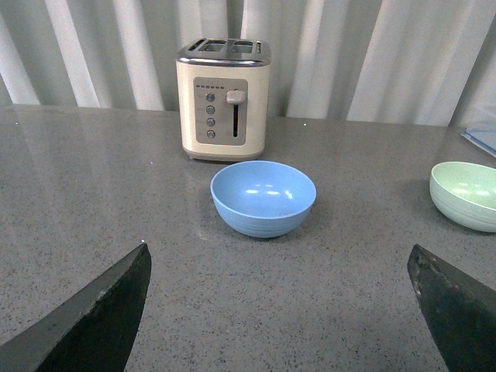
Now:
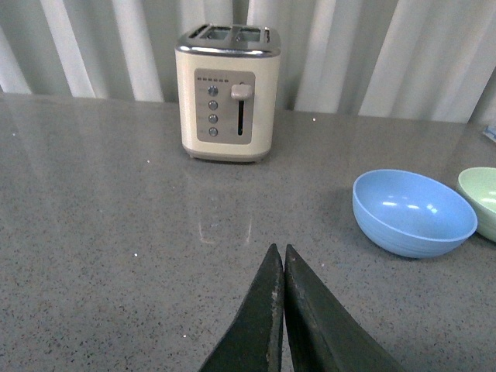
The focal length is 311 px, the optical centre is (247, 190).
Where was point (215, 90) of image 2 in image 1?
[212, 96]
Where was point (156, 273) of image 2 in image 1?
[162, 255]
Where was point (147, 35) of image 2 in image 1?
[149, 48]
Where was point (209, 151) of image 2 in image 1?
[207, 152]
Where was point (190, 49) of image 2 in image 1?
[189, 60]
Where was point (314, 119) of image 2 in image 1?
[305, 124]
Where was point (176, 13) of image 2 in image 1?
[175, 28]
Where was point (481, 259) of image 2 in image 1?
[451, 241]
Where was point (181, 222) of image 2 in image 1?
[183, 214]
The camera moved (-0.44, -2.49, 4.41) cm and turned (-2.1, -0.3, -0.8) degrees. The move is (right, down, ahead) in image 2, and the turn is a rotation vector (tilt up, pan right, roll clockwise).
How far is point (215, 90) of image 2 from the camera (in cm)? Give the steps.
In image 1: (212, 96)
Lens distortion: small
With the camera's turn undone = (212, 96) rotated by (2.1, 0.3, 0.8) degrees = (215, 83)
Disparity in y = 83 - 90 = -7 px, too small to triangulate
Depth: about 43.6 cm
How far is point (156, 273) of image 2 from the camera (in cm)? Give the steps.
In image 1: (162, 255)
Lens distortion: small
With the camera's turn undone = (162, 255) rotated by (2.1, 0.3, 0.8) degrees = (164, 242)
Disparity in y = 242 - 273 = -31 px
Pixels from centre = 242 - 190 = 52 px
Depth = (focal length * move down - pixels from centre * move ahead) / disparity = (311 * (-2.49) - 52 * 4.41) / (-31) = (-774.39 - 229.32) / (-31) = -1003.71 / (-31) = 32.4 cm
